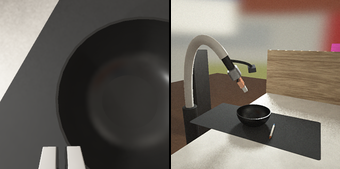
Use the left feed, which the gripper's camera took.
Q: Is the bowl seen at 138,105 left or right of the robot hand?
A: Right
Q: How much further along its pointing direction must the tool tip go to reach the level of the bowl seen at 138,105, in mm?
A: 141 mm
